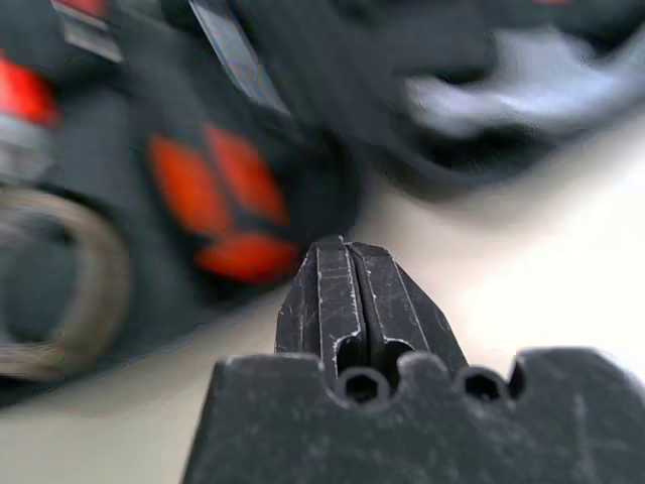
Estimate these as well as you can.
- What depth would a depth sensor at the camera report for the spot at pixel (46, 166)?
- Around 5 inches
- What depth would a depth sensor at the camera report for the spot at pixel (50, 64)?
- Around 6 inches
- What depth would a depth sensor at the camera report for the spot at pixel (448, 31)?
- Around 5 inches
- What depth would a depth sensor at the camera report for the spot at pixel (397, 208)?
- Around 6 inches
- What depth would a depth sensor at the camera report for the spot at pixel (41, 108)?
- Around 6 inches
